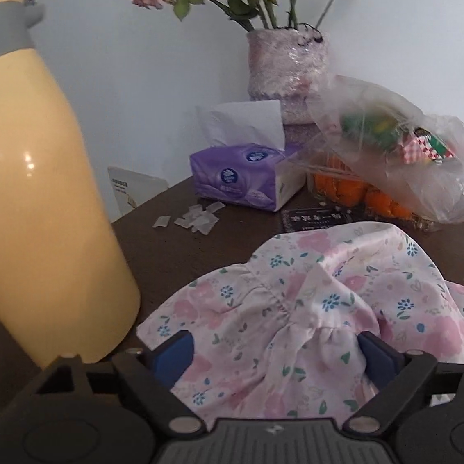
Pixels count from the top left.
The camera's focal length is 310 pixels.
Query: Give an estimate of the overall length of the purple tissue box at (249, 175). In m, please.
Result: 0.161 m
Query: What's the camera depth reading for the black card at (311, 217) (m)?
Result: 0.387 m
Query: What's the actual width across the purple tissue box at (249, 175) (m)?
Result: 0.082 m
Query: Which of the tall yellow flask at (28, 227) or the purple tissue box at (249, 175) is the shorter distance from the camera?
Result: the tall yellow flask
